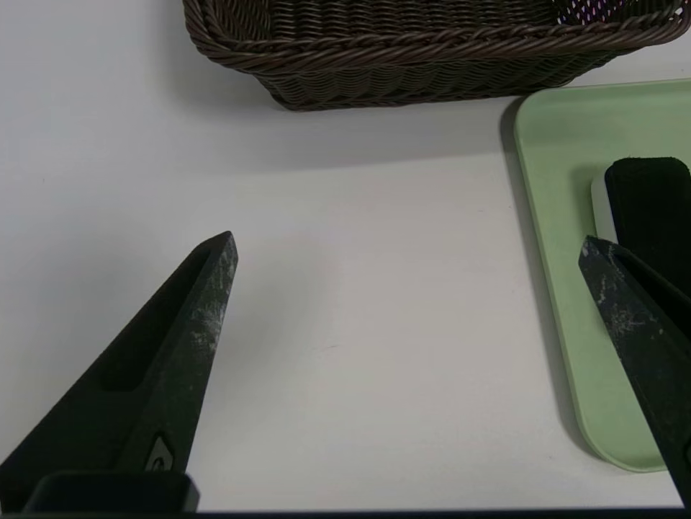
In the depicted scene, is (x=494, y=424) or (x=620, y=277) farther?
(x=494, y=424)

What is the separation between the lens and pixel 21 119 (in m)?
0.364

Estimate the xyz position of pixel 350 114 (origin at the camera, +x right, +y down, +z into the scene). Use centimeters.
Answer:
(0.4, -11.0, 35.4)

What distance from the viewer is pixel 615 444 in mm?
273

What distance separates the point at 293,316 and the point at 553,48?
225mm

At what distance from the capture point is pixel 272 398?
292mm

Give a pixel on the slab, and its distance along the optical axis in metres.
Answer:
[661, 230], 0.283 metres

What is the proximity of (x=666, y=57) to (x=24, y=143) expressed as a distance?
1.674ft

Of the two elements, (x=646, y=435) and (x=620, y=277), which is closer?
(x=620, y=277)

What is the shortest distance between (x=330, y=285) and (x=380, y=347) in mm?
53

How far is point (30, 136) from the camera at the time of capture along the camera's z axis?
0.358m

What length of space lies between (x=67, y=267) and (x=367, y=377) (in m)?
0.217

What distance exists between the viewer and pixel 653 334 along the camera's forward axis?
0.283ft

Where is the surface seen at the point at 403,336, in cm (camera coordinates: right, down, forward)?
(3.8, 5.0, 30.1)

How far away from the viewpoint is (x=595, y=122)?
1.125 ft

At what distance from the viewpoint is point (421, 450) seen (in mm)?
278

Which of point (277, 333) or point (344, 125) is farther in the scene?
point (344, 125)

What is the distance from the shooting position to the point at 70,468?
0.201 ft
